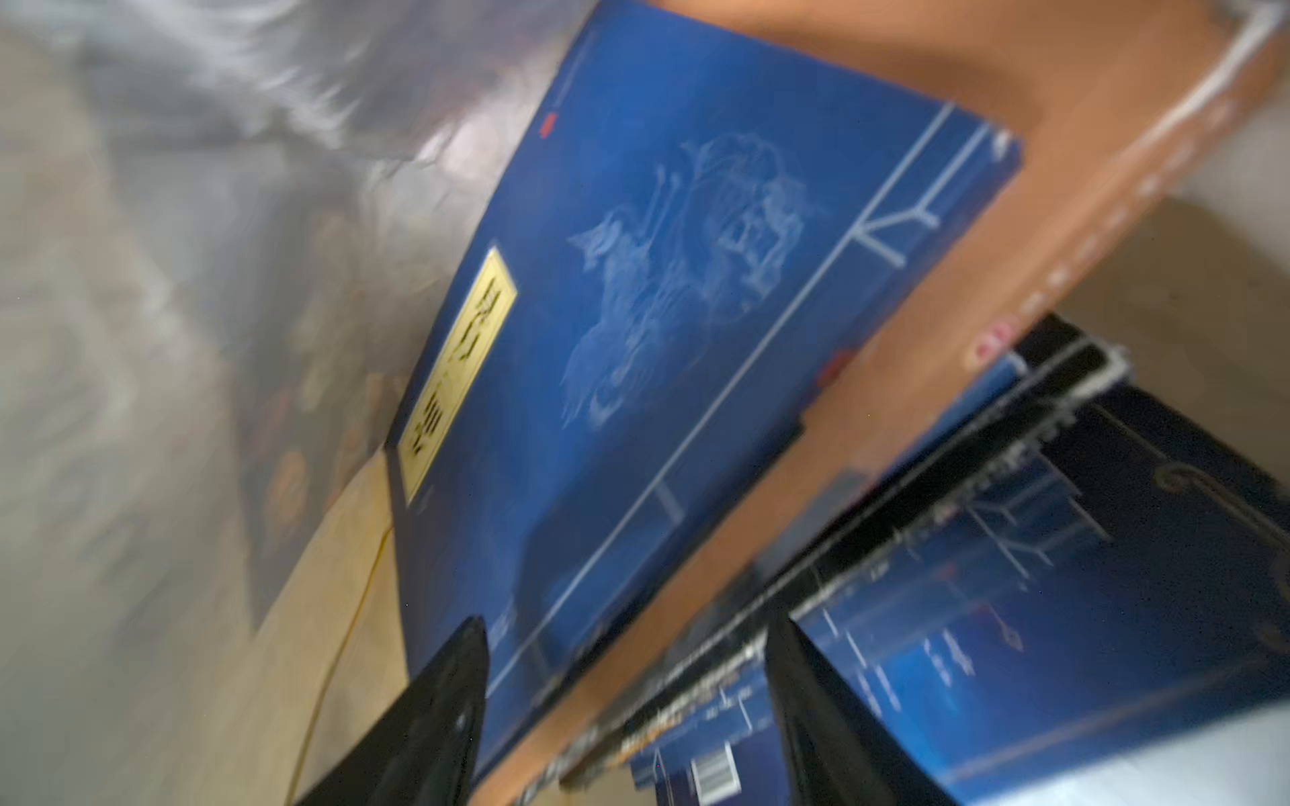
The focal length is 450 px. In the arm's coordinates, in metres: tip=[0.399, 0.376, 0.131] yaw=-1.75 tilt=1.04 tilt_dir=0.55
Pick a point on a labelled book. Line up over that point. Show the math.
Labelled book: pixel (663, 313)
Where the gripper would land: (633, 650)
Gap right in the image ≈ 0.018 m
Gap up in the image ≈ 0.064 m
Image right, in the arm's axes = (cos(yaw), sin(yaw)) = (cos(-1.75), sin(-1.75)) = (-0.178, -0.984)
Image up, in the arm's axes = (-sin(yaw), cos(yaw)) = (0.984, -0.178)
Move = gap right · image right + gap up · image up = 0.018 · (-0.178, -0.984) + 0.064 · (0.984, -0.178) = (0.060, -0.029) m
New position = tip + move = (0.399, 0.376) + (0.060, -0.029) = (0.459, 0.347) m
Length of the move = √(0.060² + (-0.029)²) = 0.067 m
Lined up already (within 0.02 m)? 0.067 ≥ 0.02, so no
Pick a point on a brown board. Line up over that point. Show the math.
Brown board: pixel (943, 335)
Where the gripper would land: (633, 650)
Gap right in the image ≈ 0.062 m
Gap up in the image ≈ 0.049 m
Image right, in the arm's axes = (cos(yaw), sin(yaw)) = (cos(-1.75), sin(-1.75)) = (-0.178, -0.984)
Image up, in the arm's axes = (-sin(yaw), cos(yaw)) = (0.984, -0.178)
Move = gap right · image right + gap up · image up = 0.062 · (-0.178, -0.984) + 0.049 · (0.984, -0.178) = (0.037, -0.070) m
New position = tip + move = (0.399, 0.376) + (0.037, -0.070) = (0.436, 0.306) m
Length of the move = √(0.037² + (-0.070)²) = 0.079 m
Lined up already (within 0.02 m)? 0.079 ≥ 0.02, so no
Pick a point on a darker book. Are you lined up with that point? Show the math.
Darker book: pixel (1048, 592)
Where the gripper would land: (633, 650)
Gap right in the image ≈ 0.057 m
Gap up in the image ≈ 0.009 m
Image right, in the arm's axes = (cos(yaw), sin(yaw)) = (cos(-1.75), sin(-1.75)) = (-0.178, -0.984)
Image up, in the arm's axes = (-sin(yaw), cos(yaw)) = (0.984, -0.178)
Move = gap right · image right + gap up · image up = 0.057 · (-0.178, -0.984) + 0.009 · (0.984, -0.178) = (-0.001, -0.058) m
New position = tip + move = (0.399, 0.376) + (-0.001, -0.058) = (0.398, 0.318) m
Length of the move = √((-0.001)² + (-0.058)²) = 0.058 m
Lined up (within 0.02 m)? 0.058 ≥ 0.02, so no
